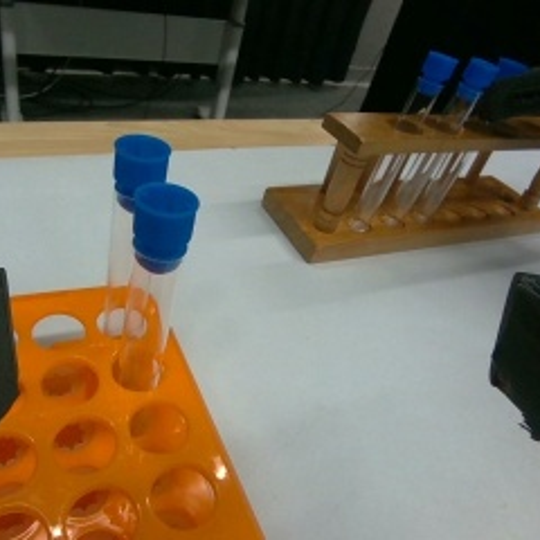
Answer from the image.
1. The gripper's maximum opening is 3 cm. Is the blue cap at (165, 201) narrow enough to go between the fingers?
yep
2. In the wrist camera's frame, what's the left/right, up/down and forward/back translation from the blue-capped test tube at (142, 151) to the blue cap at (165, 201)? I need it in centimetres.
0.8 cm right, 1.7 cm down and 1.6 cm back
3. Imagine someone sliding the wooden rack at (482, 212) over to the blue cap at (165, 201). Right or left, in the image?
left
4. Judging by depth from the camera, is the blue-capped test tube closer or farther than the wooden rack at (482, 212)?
closer
